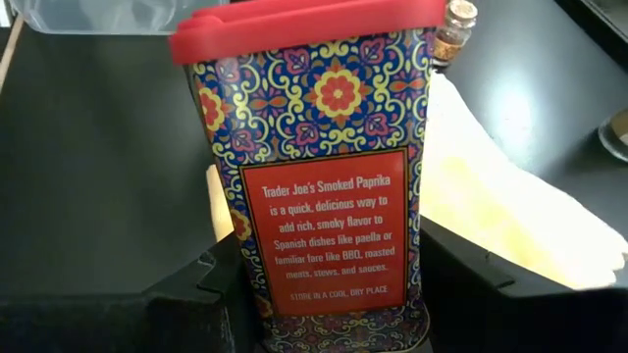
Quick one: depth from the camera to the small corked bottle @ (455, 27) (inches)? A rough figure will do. about 13 in
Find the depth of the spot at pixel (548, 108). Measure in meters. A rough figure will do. about 0.36 m
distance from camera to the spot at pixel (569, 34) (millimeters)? about 458 mm
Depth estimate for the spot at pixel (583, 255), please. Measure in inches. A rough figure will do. about 9 in
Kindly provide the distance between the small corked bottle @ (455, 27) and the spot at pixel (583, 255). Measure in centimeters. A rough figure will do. about 24 cm
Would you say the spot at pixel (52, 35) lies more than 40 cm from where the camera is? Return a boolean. false
